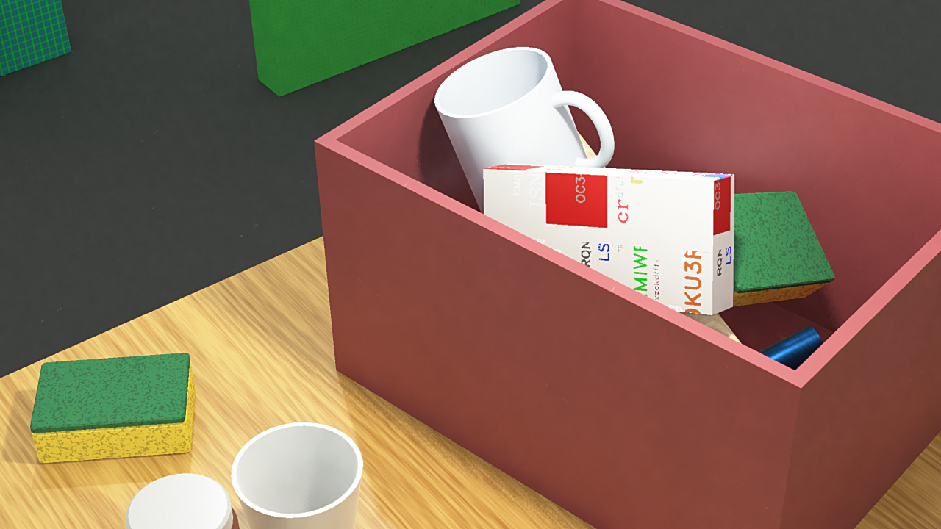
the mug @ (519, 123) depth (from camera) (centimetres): 112.2
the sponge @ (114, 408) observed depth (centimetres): 116.8
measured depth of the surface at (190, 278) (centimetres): 263.8
